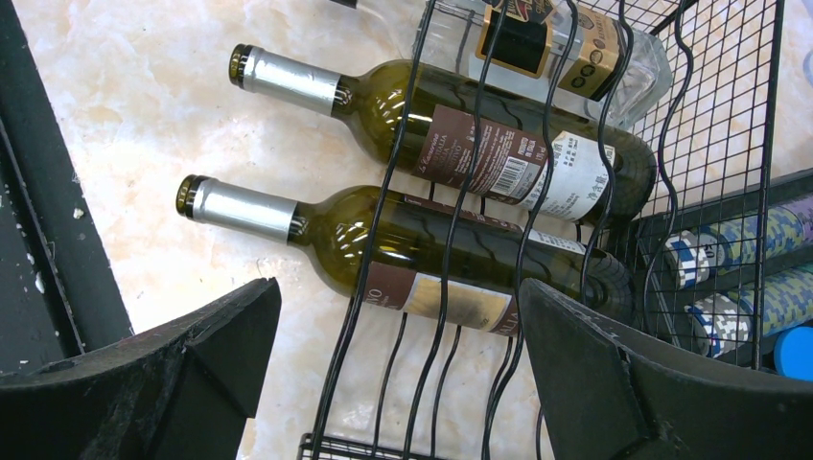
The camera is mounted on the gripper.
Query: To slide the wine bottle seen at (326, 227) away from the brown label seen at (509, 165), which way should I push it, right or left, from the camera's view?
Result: Left
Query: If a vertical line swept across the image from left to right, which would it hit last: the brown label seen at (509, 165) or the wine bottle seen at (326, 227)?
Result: The brown label
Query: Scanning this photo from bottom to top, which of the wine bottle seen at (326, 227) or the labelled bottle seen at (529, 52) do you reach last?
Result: The labelled bottle
